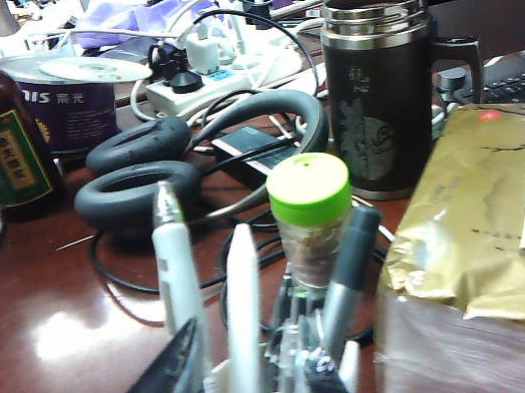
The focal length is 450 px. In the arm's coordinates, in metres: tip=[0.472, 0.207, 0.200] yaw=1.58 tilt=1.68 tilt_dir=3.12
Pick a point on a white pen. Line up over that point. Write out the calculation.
White pen: pixel (244, 323)
Spot straight below the gripper: below the picture
Offset right in the picture: about -0.012 m
Offset up in the picture: about 0.035 m
Picture right, in the arm's axes = (cos(yaw), sin(yaw)) = (cos(1.58), sin(1.58)) = (-0.009, 1.000)
Picture up, in the arm's axes = (-sin(yaw), cos(yaw)) = (-1.000, -0.009)
Move = offset right * picture right + offset up * picture up = -0.012 * (-0.009, 1.000) + 0.035 * (-1.000, -0.009) = (-0.035, -0.012) m
Target = tip + move = (0.472, 0.207) + (-0.035, -0.012) = (0.437, 0.195) m
Length of the move = sqrt((-0.035)^2 + (-0.012)^2) = 0.037 m
Lined up before moving (within 0.02 m)? 0.037 >= 0.02, so no
